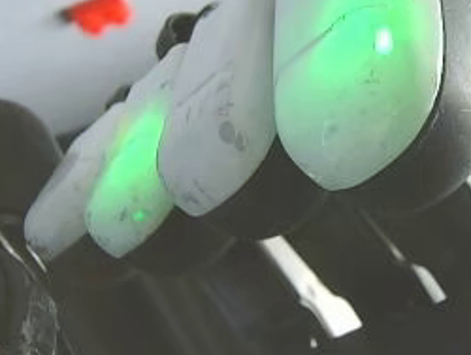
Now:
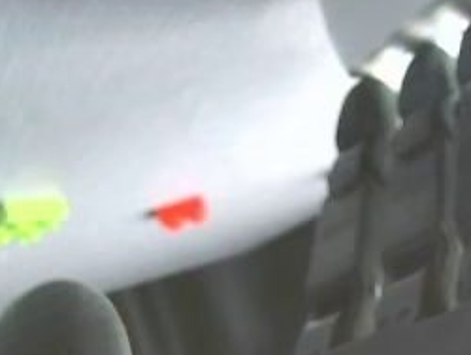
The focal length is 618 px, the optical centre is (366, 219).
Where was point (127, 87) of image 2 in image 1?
out of view
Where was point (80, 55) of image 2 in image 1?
out of view
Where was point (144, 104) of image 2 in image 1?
out of view
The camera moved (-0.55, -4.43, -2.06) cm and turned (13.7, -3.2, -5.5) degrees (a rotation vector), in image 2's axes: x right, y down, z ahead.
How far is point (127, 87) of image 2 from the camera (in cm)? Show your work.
In image 1: out of view, so can't triangulate
Estimated depth ≈ 22.8 cm
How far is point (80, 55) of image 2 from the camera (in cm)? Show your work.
In image 1: out of view, so can't triangulate
Estimated depth ≈ 19.0 cm
